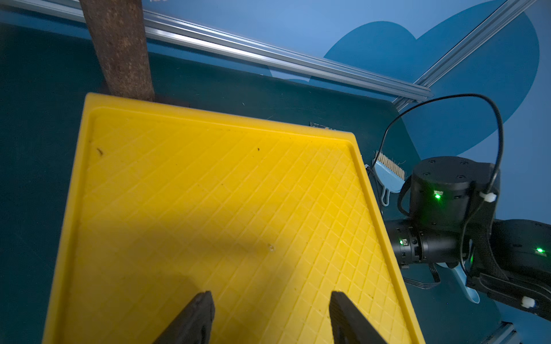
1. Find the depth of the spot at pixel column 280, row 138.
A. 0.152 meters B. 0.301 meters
A
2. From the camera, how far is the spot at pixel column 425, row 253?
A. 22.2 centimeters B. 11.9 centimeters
A
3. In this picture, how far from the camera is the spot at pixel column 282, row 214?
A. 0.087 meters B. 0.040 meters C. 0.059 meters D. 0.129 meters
D
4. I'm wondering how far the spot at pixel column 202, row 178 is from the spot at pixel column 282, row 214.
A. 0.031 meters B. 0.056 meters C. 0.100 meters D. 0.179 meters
B
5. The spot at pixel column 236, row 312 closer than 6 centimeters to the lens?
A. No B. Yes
A
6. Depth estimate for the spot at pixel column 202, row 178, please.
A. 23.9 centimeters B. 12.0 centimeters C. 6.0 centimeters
B
